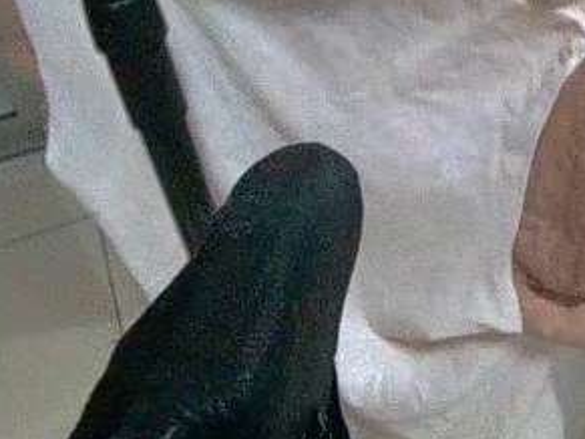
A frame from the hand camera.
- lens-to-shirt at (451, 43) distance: 351 mm
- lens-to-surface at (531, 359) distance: 493 mm
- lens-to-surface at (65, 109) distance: 492 mm
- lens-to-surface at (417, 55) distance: 363 mm
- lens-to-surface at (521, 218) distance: 390 mm
